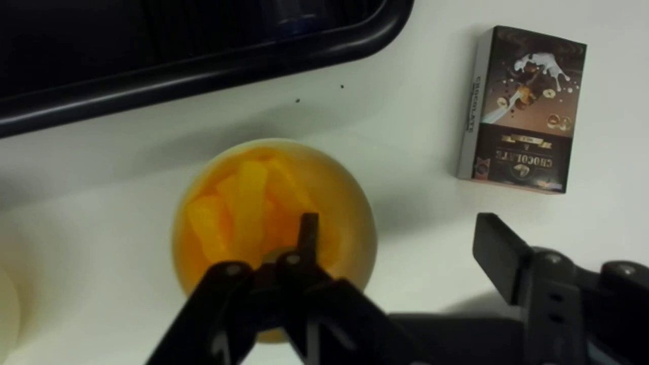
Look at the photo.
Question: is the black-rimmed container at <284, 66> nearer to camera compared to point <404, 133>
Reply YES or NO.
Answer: YES.

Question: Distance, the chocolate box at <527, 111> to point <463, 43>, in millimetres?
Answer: Looks like 49 millimetres.

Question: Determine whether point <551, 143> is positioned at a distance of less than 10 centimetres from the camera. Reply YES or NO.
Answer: NO.

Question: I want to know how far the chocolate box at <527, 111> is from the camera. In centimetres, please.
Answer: It's roughly 18.5 centimetres from the lens.

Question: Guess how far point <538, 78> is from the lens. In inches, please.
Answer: I'd say 7.3 inches.

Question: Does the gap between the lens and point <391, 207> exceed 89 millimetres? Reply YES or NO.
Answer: YES.

